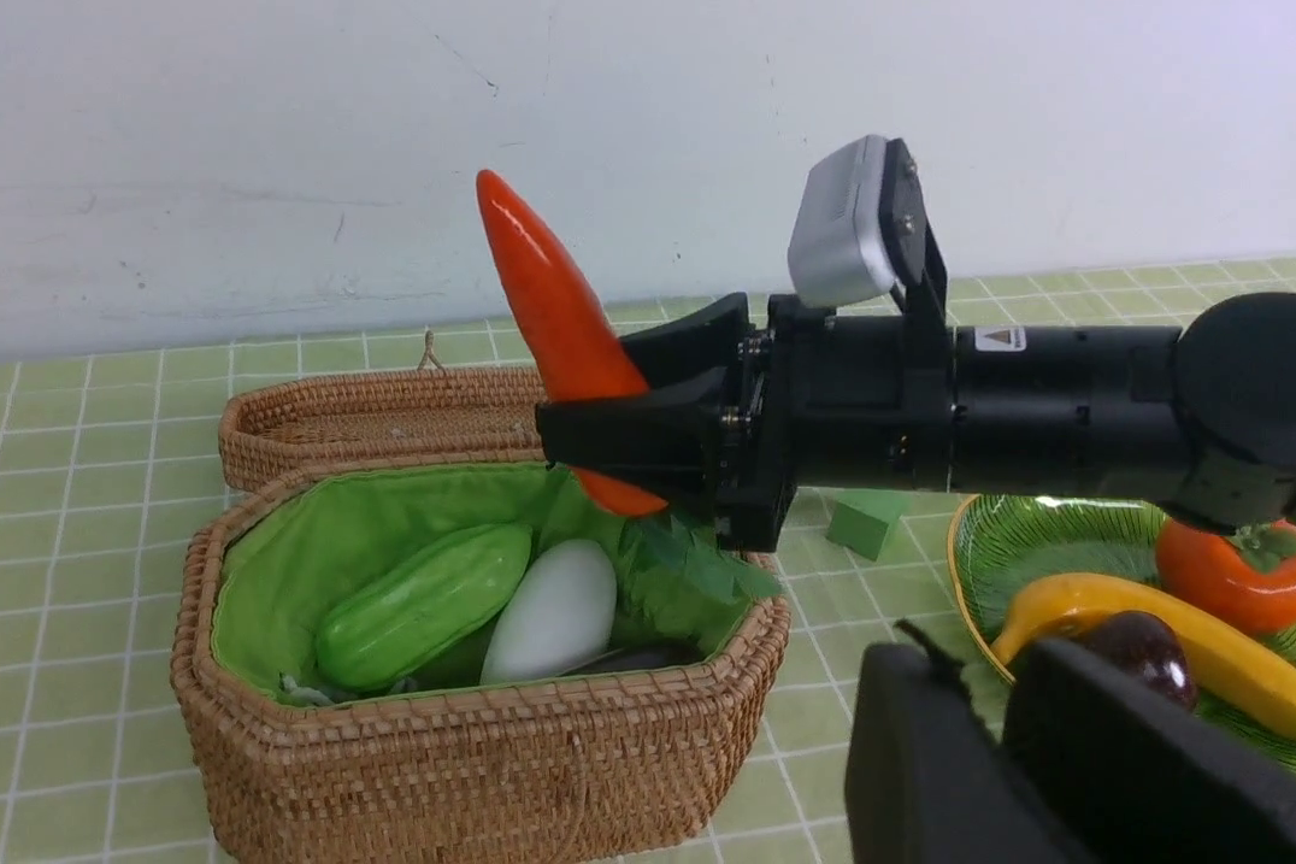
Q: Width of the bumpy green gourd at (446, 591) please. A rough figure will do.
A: ~5 centimeters
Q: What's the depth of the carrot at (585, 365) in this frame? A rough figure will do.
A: ~39 centimeters
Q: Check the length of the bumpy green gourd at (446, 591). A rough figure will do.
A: ~12 centimeters
